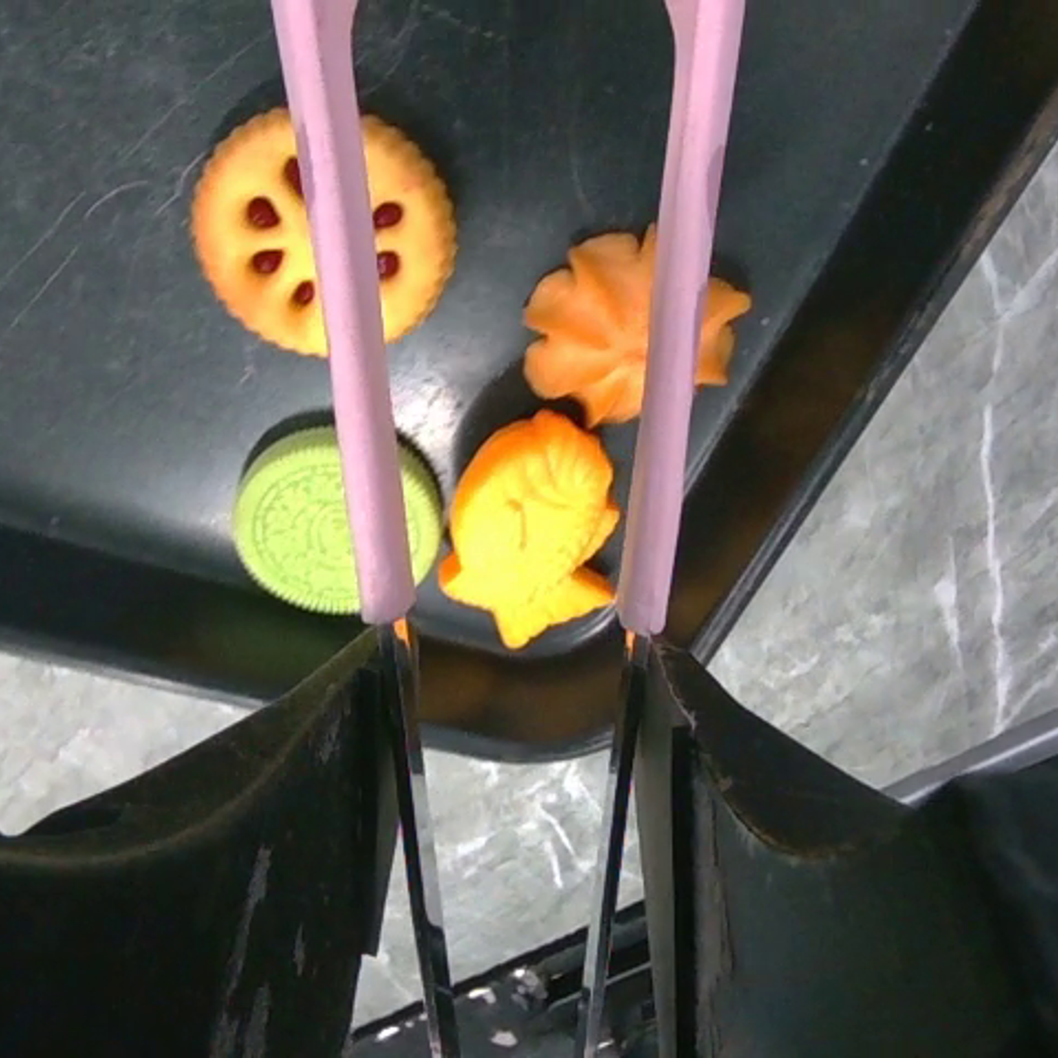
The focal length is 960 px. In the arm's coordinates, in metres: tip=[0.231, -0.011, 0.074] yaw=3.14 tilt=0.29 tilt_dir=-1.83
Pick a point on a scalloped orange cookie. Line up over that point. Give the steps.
Scalloped orange cookie: pixel (250, 197)
Where the gripper would land: (515, 477)
Offset right in the image ≈ -0.044 m
Offset up in the image ≈ 0.054 m
Image right, in the arm's axes = (cos(yaw), sin(yaw)) = (cos(3.14), sin(3.14)) = (-1.000, 0.002)
Image up, in the arm's axes = (-sin(yaw), cos(yaw)) = (-0.002, -1.000)
Move = offset right * image right + offset up * image up = -0.044 * (-1.000, 0.002) + 0.054 * (-0.002, -1.000) = (0.044, -0.054) m
New position = tip + move = (0.231, -0.011) + (0.044, -0.054) = (0.275, -0.065) m
Length of the move = sqrt(0.044^2 + (-0.054)^2) = 0.070 m
Lined up to begin with (within 0.02 m)? 0.070 >= 0.02, so no
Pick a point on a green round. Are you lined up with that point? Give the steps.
Green round: pixel (294, 549)
Where the gripper would land: (515, 477)
Offset right in the image ≈ -0.048 m
Offset up in the image ≈ -0.021 m
Image right, in the arm's axes = (cos(yaw), sin(yaw)) = (cos(3.14), sin(3.14)) = (-1.000, 0.002)
Image up, in the arm's axes = (-sin(yaw), cos(yaw)) = (-0.002, -1.000)
Move = offset right * image right + offset up * image up = -0.048 * (-1.000, 0.002) + (-0.021) * (-0.002, -1.000) = (0.048, 0.021) m
New position = tip + move = (0.231, -0.011) + (0.048, 0.021) = (0.279, 0.010) m
Length of the move = sqrt(0.048^2 + 0.021^2) = 0.052 m
Lined up (within 0.02 m)? 0.052 >= 0.02, so no
